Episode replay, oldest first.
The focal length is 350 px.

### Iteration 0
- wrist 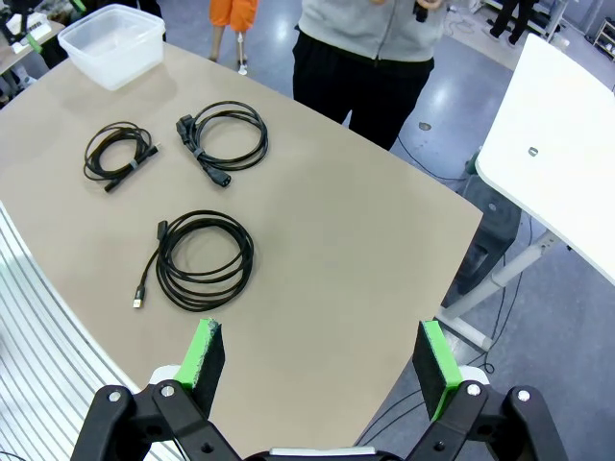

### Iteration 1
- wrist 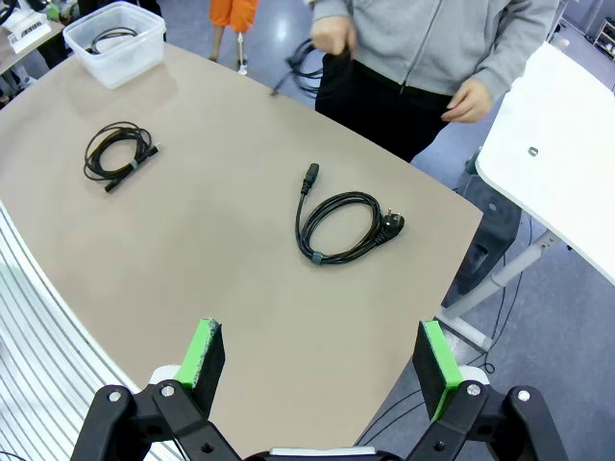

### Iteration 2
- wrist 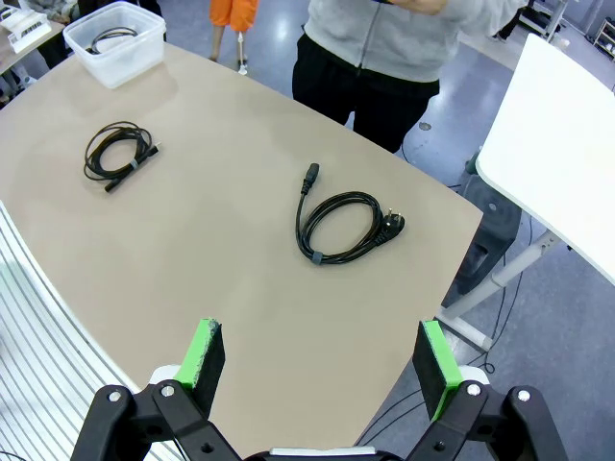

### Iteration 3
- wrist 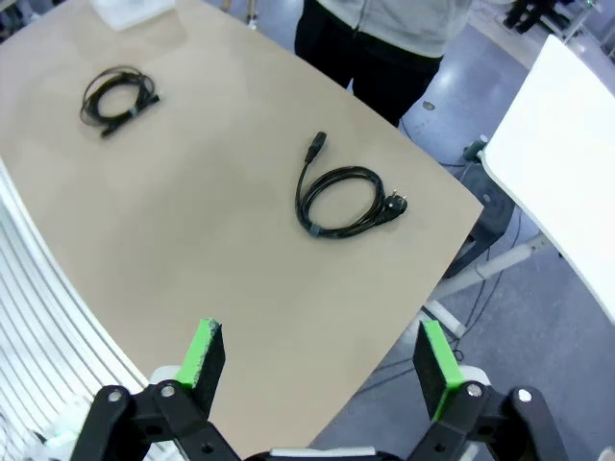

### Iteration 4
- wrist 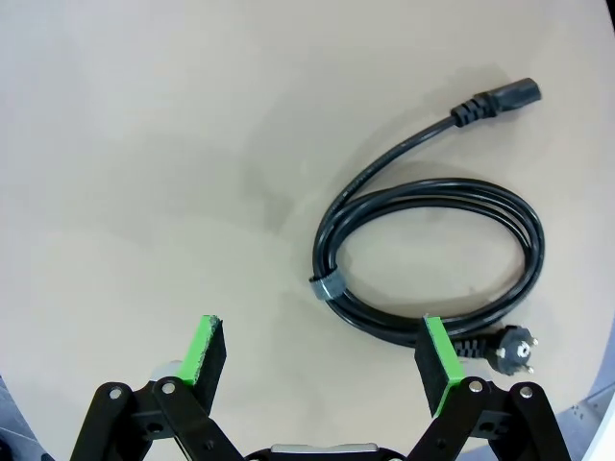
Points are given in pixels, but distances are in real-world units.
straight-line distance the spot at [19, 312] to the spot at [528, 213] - 15.3 in.
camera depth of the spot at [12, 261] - 7.7 in.
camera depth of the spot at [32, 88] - 6.6 in.
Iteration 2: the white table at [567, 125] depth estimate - 32.3 in.
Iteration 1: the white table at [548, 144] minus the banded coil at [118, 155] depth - 5.7 in.
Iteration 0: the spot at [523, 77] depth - 36.2 in.
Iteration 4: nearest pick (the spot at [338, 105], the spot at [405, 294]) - The spot at [338, 105].
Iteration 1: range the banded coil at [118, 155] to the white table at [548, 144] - 40.9 in.
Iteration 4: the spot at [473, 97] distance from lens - 7.3 in.
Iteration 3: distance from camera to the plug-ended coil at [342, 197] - 21.8 in.
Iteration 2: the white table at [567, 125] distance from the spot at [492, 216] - 18.0 in.
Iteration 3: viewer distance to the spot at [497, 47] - 97.9 in.
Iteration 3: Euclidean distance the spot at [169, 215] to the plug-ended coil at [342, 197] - 10.6 in.
